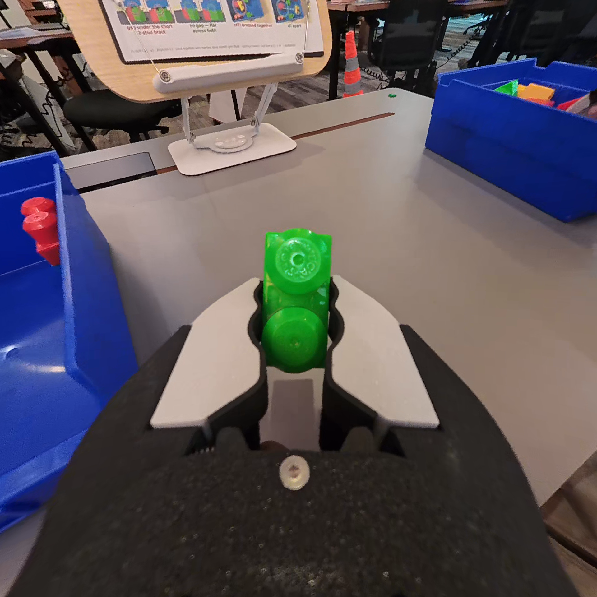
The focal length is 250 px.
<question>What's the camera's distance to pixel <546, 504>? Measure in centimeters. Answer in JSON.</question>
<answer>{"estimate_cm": 17.4}</answer>
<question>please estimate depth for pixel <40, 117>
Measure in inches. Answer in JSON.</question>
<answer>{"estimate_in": 67.1}</answer>
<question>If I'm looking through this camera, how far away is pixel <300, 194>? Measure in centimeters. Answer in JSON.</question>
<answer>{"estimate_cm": 38.2}</answer>
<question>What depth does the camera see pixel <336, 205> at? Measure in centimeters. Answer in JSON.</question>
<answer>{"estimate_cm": 36.1}</answer>
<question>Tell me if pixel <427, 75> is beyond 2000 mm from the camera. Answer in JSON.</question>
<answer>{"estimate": true}</answer>
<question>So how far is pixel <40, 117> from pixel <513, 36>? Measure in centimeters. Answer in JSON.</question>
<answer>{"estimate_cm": 426.0}</answer>
